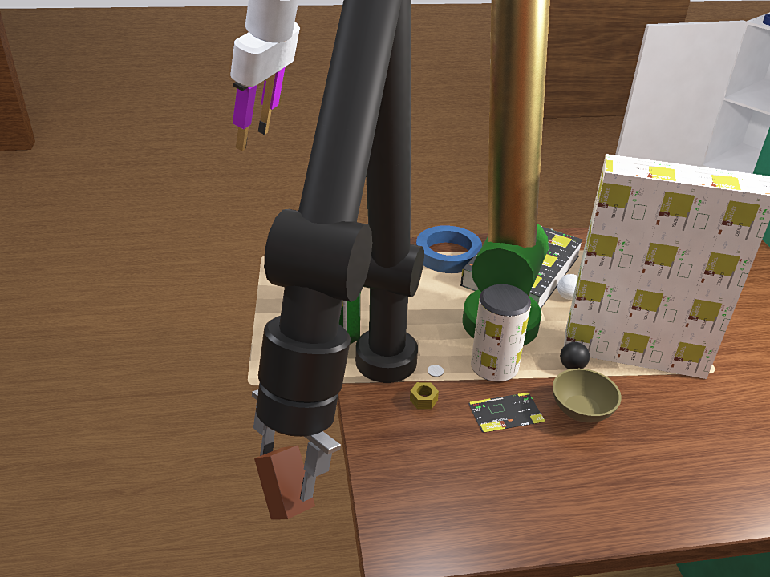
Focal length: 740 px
For the block near (x=283, y=482) versus the coin near (x=435, y=370), closer to the camera is the block.
Looking at the spot at (x=276, y=95) and the spot at (x=74, y=415), the camera sits closer to the spot at (x=276, y=95).
The estimated depth of the card near (x=505, y=412) from the camera is 95.6 centimeters.
Between the spot at (x=303, y=495) and the spot at (x=639, y=280), the one more in the foreground is the spot at (x=303, y=495).
In the depth comparison of the spot at (x=474, y=206) and the spot at (x=703, y=321), the closer one is the spot at (x=703, y=321).
From the viewpoint of this photo, the can near (x=500, y=332) is 94.5 centimeters away.
